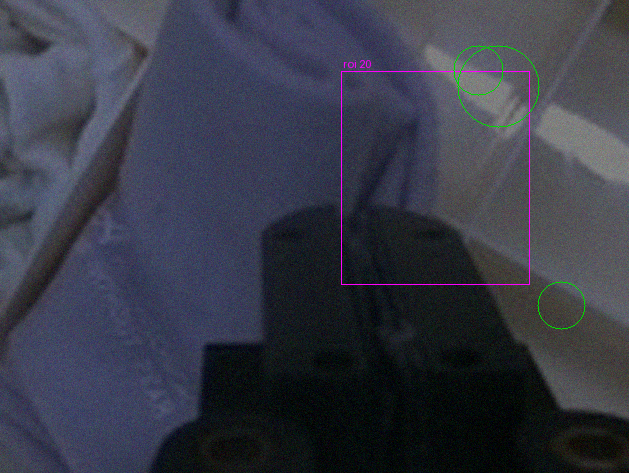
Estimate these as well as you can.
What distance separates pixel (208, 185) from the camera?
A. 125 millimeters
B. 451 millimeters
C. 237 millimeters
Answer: A
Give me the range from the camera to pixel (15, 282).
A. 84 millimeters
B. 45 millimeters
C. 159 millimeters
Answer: C
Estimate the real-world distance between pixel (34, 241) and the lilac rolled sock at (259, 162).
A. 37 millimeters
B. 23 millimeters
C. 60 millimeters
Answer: C
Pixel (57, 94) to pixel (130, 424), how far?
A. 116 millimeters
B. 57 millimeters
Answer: B
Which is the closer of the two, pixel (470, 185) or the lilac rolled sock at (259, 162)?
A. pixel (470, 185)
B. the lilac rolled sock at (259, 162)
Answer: B
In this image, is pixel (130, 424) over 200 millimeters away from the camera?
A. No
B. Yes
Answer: A
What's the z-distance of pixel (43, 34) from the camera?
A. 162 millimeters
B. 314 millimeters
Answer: A
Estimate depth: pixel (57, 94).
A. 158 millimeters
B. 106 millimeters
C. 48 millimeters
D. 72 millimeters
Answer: A
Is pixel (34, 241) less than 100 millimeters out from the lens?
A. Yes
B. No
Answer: B
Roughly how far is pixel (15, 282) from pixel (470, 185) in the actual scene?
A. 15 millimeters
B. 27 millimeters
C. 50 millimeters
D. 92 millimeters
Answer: D
